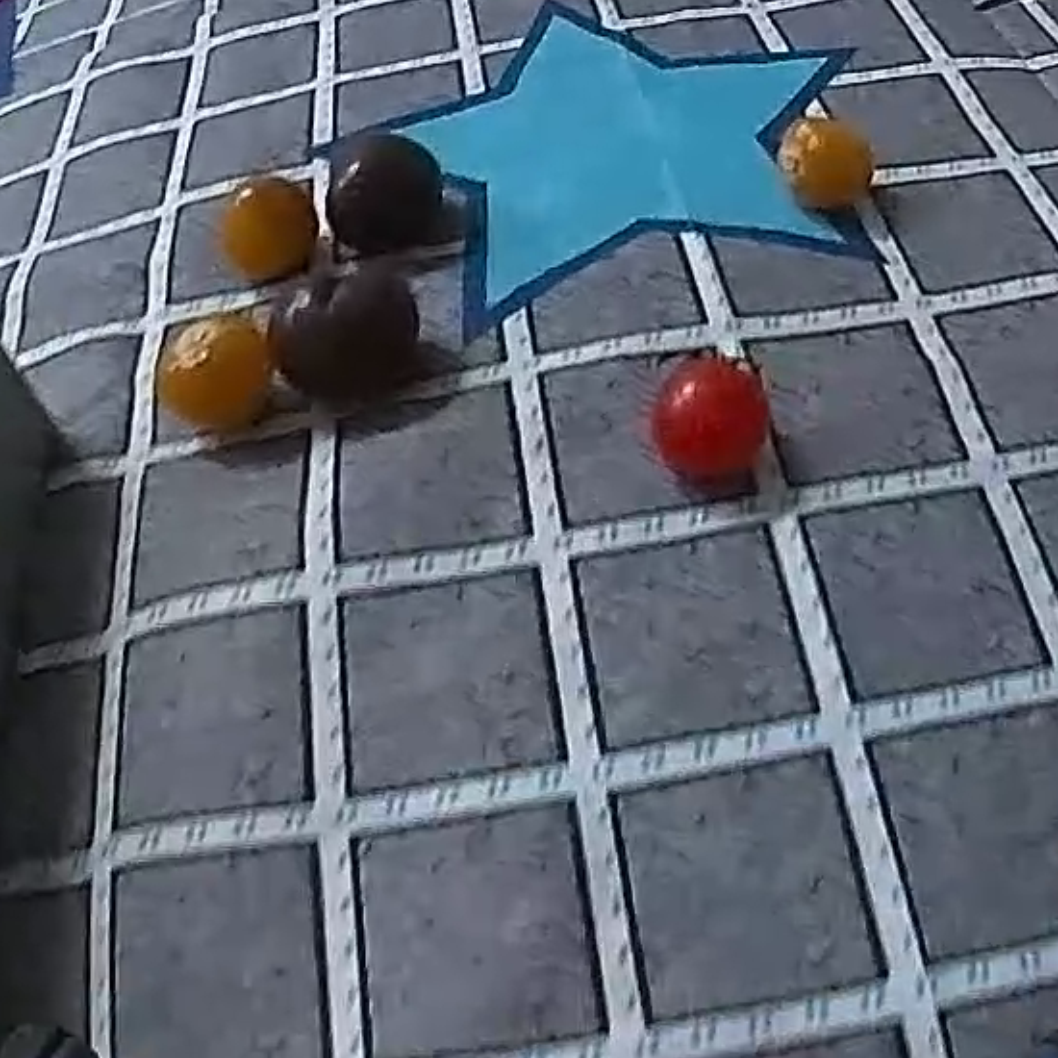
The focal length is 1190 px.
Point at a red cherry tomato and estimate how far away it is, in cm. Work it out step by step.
Pixel: (710, 418)
Endpoints: (709, 356), (709, 483)
Size in pixels = 483 - 356 = 127 px
Actual size: about 2.2 cm
Depth = focal length * actual size / size in pixels = 1190 * 2.2 / 127 = 20.6 cm
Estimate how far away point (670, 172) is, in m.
0.247
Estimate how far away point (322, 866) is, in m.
0.177
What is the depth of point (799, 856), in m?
0.169
